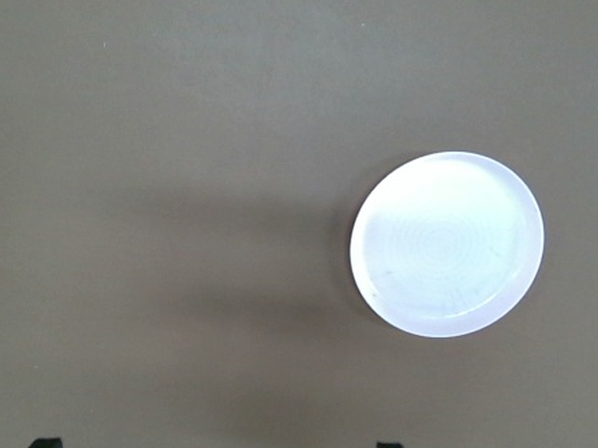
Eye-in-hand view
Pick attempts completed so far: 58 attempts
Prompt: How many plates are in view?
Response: There is one plate.

Prompt: What depth would a depth sensor at the camera report for the spot at pixel 19,224?
Response: About 52.7 centimeters

Prompt: Could you estimate how far the spot at pixel 359,226 is from the camera?
Response: About 52.6 centimeters

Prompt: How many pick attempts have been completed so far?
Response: 58 attempts

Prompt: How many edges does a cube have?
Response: Twelve edges

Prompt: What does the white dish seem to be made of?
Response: Probably plastic

Prompt: Measure the spot at pixel 245,219 to the spot seen at 448,243, straight line.
Response: About 20.3 centimeters

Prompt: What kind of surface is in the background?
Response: A plain, flat, brownish-grey surface

Prompt: Estimate depth: the spot seen at 448,243.
Response: About 53.5 centimeters

